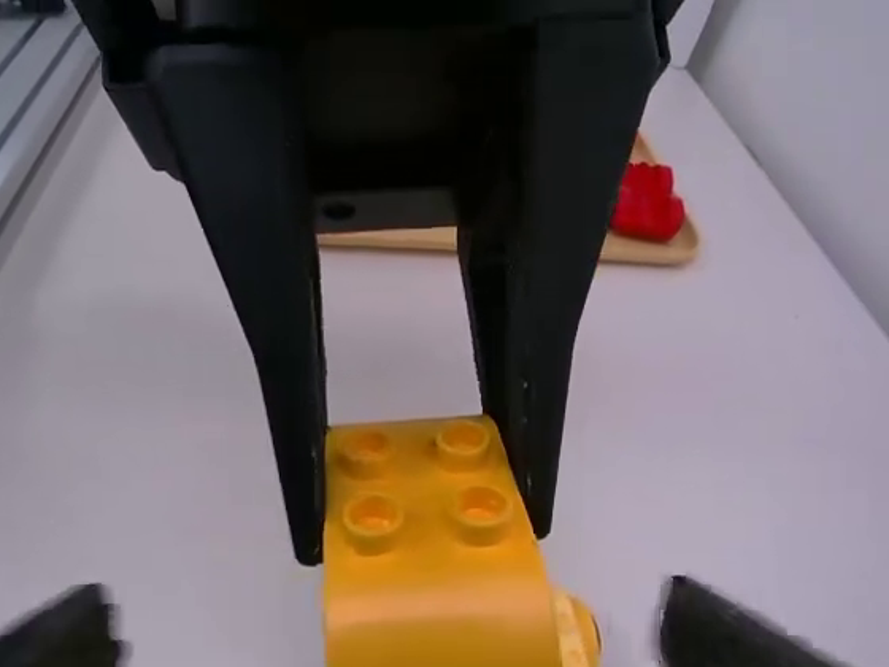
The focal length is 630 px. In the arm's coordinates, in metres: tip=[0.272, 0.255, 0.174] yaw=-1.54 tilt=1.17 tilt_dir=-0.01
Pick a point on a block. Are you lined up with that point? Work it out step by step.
Block: pixel (443, 637)
Spot straight below the gripper: (387, 616)
Error right in the picture ≈ 0.006 m
Error up in the picture ≈ -0.006 m
Picture right, in the arm's axes = (cos(yaw), sin(yaw)) = (cos(-1.54), sin(-1.54)) = (0.031, -1.000)
Picture up, in the arm's axes = (-sin(yaw), cos(yaw)) = (1.000, 0.031)
Move = error right · picture right + error up · picture up = 0.006 · (0.031, -1.000) + (-0.006) · (1.000, 0.031) = (-0.006, -0.006) m
Target = tip + move = (0.272, 0.255) + (-0.006, -0.006) = (0.266, 0.249) m
Distance to move = √((-0.006)² + (-0.006)²) = 0.008 m
Lined up (within 0.02 m)? 0.008 < 0.02, so yes
